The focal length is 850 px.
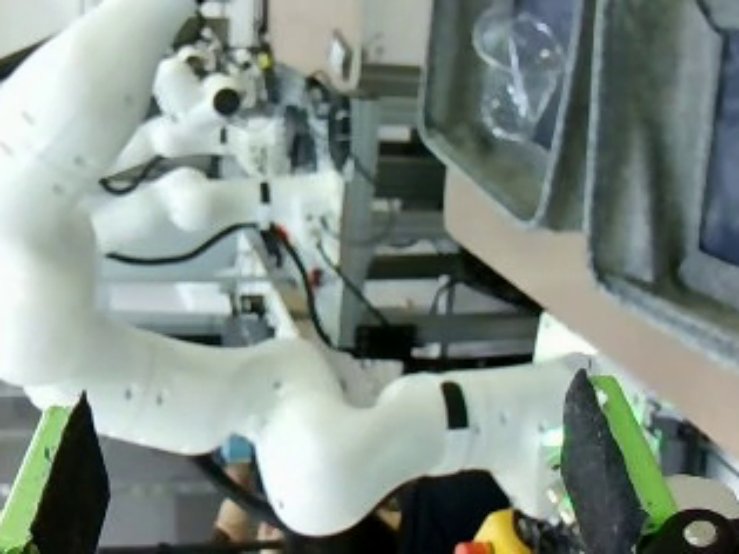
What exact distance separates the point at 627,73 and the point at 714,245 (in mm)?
133

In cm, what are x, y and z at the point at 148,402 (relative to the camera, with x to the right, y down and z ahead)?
(-20.8, 12.3, 79.6)

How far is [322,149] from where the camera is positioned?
6.345 ft

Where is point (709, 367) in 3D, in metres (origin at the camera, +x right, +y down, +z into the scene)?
(0.244, 0.068, 0.581)

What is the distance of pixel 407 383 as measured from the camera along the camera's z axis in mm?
928

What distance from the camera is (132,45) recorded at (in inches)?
23.62

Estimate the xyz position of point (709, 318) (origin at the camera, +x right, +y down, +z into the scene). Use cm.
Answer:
(21.4, 2.9, 51.1)

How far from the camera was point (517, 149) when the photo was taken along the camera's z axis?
84.3 centimetres

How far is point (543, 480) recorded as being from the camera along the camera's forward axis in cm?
95.6

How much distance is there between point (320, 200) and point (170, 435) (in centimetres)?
112.5

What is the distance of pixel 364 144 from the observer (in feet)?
6.142

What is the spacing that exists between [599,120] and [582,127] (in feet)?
0.231

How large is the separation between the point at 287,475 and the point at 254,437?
0.242ft

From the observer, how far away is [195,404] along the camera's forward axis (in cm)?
83.7

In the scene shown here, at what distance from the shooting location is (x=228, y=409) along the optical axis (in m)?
0.866

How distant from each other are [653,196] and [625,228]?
3.1cm

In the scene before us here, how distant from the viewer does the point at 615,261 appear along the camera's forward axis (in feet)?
1.928
